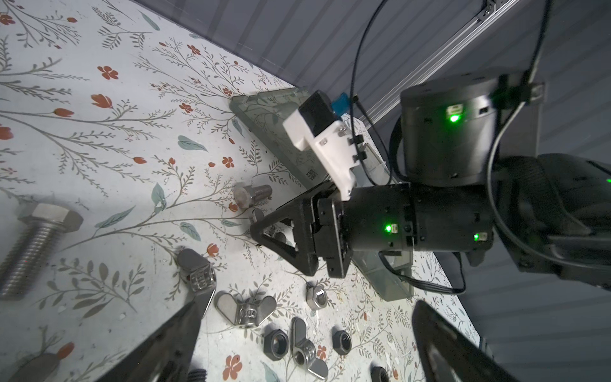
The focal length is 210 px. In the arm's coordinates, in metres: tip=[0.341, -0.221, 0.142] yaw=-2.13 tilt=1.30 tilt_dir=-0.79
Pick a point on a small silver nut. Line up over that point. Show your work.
Small silver nut: at (317, 293)
Where the gripper would land: (198, 354)
Error right in the picture ≈ 0.120 m
Error up in the picture ≈ 0.065 m
Picture right, in the arm's axes = (cos(yaw), sin(yaw)) = (cos(-2.13), sin(-2.13)) = (-0.531, -0.848)
Picture up, in the arm's axes = (-sin(yaw), cos(yaw)) = (0.848, -0.531)
Move = error right × picture right + error up × picture up = 0.120 × (-0.531, -0.848) + 0.065 × (0.848, -0.531) = (-0.009, -0.136) m
Target = tip + move = (0.341, -0.221) + (-0.009, -0.136) = (0.332, -0.357) m
Length of the move = √((-0.009)² + (-0.136)²) = 0.136 m
Lined up already (within 0.02 m)? 0.136 ≥ 0.02, so no
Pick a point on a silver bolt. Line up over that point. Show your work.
Silver bolt: at (247, 195)
Where the gripper would land: (198, 354)
Error right in the picture ≈ 0.001 m
Error up in the picture ≈ 0.136 m
Picture right, in the arm's axes = (cos(yaw), sin(yaw)) = (cos(-2.13), sin(-2.13)) = (-0.531, -0.848)
Picture up, in the arm's axes = (-sin(yaw), cos(yaw)) = (0.848, -0.531)
Move = error right × picture right + error up × picture up = 0.001 × (-0.531, -0.848) + 0.136 × (0.848, -0.531) = (0.115, -0.073) m
Target = tip + move = (0.341, -0.221) + (0.115, -0.073) = (0.456, -0.294) m
Length of the move = √(0.115² + (-0.073)²) = 0.136 m
Lined up already (within 0.02 m)? 0.136 ≥ 0.02, so no
